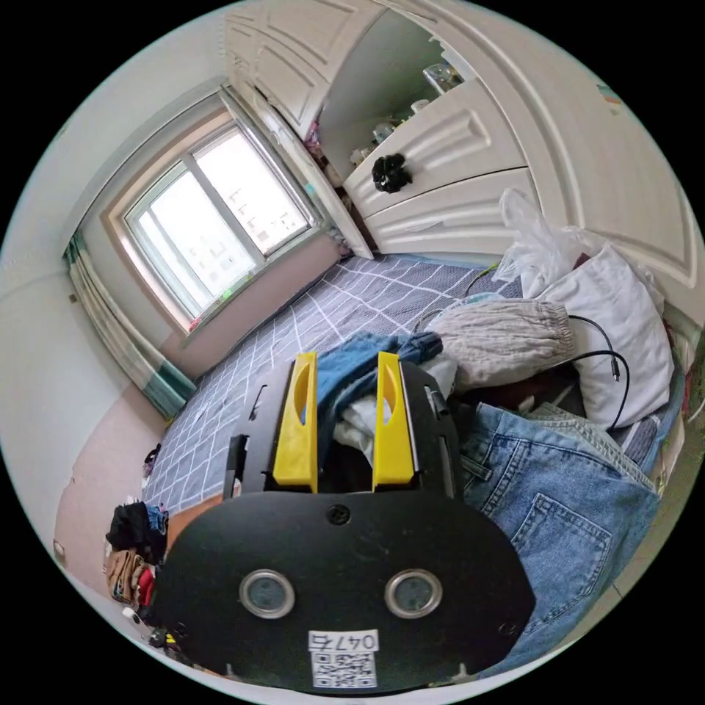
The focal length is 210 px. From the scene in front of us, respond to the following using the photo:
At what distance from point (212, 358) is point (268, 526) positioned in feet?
7.662

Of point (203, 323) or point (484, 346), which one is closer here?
point (484, 346)

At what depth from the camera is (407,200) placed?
80.2 cm

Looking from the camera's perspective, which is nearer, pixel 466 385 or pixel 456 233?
pixel 466 385

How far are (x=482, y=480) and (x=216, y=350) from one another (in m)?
2.300

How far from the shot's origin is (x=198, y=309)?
188.1 centimetres

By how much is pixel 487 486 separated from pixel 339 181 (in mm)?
1637

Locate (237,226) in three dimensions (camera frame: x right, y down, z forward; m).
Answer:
(-1.221, -1.365, 1.689)

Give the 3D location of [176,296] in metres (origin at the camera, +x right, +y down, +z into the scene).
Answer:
(-1.963, -0.678, 1.708)

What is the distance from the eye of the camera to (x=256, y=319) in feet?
6.259

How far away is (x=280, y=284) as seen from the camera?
188.3 cm

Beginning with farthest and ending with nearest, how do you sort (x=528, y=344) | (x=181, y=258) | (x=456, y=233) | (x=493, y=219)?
(x=181, y=258) > (x=456, y=233) > (x=493, y=219) > (x=528, y=344)

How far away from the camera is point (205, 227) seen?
5.185 ft

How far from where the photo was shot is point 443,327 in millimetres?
444

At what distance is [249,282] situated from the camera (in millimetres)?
1752

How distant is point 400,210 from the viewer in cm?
89.4

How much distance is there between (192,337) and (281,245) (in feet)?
4.439

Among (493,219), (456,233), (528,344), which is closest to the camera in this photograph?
(528,344)

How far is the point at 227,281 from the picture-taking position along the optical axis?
1920 millimetres

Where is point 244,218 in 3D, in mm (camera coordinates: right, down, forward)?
(-1182, -1486, 1720)

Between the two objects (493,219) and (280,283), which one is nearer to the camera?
(493,219)

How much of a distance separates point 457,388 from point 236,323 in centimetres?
207.2

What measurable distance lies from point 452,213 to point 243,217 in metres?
2.109
